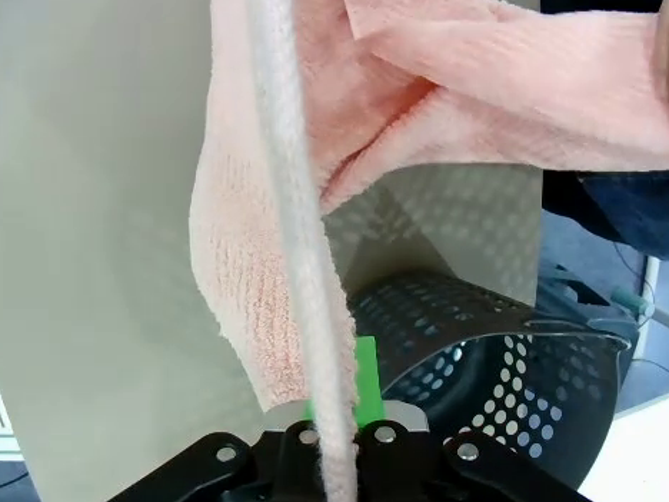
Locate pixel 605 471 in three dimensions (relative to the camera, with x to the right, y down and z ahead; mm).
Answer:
(437, 356, 705)

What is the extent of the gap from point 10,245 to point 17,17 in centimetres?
21.1

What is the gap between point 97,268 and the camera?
0.446m

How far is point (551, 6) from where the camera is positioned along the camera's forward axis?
48.2 centimetres

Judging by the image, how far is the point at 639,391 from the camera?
1773 millimetres

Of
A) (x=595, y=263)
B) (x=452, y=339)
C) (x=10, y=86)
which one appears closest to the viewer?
(x=452, y=339)

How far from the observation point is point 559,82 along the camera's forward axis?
0.291 meters

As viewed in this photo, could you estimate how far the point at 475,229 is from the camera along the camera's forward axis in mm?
522

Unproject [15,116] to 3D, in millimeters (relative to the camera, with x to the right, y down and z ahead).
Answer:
(-287, -119, 393)

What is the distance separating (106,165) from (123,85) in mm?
73

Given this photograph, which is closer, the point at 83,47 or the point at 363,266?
the point at 83,47

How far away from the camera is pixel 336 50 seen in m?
0.419

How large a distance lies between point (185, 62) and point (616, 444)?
0.789 m

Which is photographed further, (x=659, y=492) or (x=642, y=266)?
(x=642, y=266)

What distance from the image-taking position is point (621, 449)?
2.296ft

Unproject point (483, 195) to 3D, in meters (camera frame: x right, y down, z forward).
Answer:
(0.153, -0.057, 0.515)

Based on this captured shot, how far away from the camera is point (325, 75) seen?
0.427 metres

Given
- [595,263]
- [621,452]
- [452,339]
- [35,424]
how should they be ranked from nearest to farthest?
[452,339]
[35,424]
[621,452]
[595,263]

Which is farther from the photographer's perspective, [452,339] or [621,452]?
[621,452]

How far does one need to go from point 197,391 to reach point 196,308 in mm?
91

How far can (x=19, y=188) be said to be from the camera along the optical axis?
1.347 ft

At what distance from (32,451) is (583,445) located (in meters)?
0.564

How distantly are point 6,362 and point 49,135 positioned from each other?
235 mm
